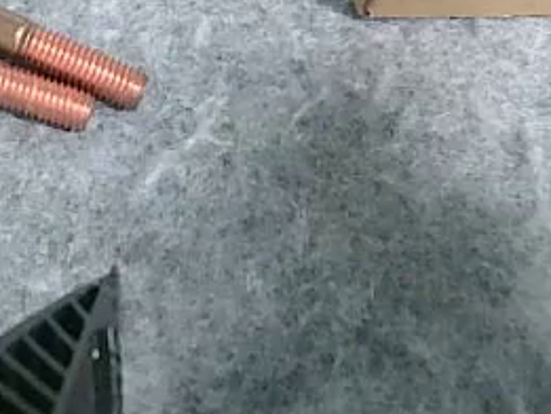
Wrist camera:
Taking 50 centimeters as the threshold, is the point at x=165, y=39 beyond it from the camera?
No
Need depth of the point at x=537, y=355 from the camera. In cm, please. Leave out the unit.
20.8
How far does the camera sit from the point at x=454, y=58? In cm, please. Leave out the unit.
23.7
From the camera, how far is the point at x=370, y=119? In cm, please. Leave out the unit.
22.3
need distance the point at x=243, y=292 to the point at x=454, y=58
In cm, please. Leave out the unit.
8.4
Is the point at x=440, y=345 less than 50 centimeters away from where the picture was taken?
Yes
